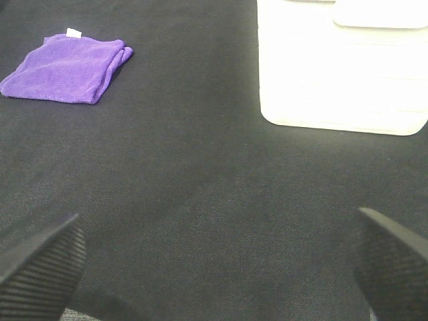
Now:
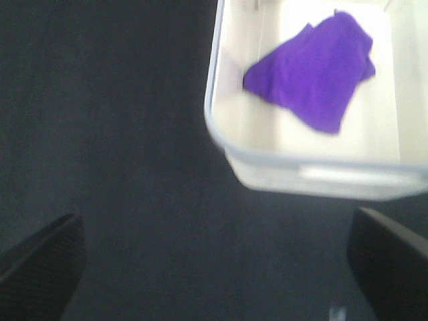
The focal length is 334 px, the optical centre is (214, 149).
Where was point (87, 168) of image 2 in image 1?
[123, 113]
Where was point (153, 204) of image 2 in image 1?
[183, 140]
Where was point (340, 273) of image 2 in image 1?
[372, 198]
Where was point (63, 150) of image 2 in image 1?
[104, 100]
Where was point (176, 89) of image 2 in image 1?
[209, 65]
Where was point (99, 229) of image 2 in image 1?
[128, 157]
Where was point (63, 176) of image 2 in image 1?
[100, 118]
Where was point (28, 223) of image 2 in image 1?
[60, 150]
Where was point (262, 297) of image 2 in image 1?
[291, 217]
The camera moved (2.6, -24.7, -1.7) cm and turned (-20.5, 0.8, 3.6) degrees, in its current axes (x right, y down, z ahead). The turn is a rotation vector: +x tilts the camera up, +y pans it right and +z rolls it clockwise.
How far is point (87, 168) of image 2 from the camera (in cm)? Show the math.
Match in image 1: (123, 113)
Lens distortion: small
With the camera's turn undone = (123, 113) rotated by (20.5, -0.8, -3.6) degrees = (101, -12)
Parallax in y = -12 - 168 = -180 px
Pixels from centre = -12 - 149 = -161 px
Depth = (focal length * move down - pixels from centre * move ahead) / parallax = (334 * (-24.7) - (-161) * (-1.7)) / (-180) = (-8249.8 - 273.7) / (-180) = -8523.5 / (-180) = 47.4 cm
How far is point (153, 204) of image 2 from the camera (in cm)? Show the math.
Match in image 1: (183, 140)
Lens distortion: small
With the camera's turn undone = (183, 140) rotated by (20.5, -0.8, -3.6) degrees = (171, 16)
Parallax in y = 16 - 204 = -188 px
Pixels from centre = 16 - 149 = -133 px
Depth = (focal length * move down - pixels from centre * move ahead) / parallax = (334 * (-24.7) - (-133) * (-1.7)) / (-188) = (-8249.8 - 226.1) / (-188) = -8475.9 / (-188) = 45.1 cm
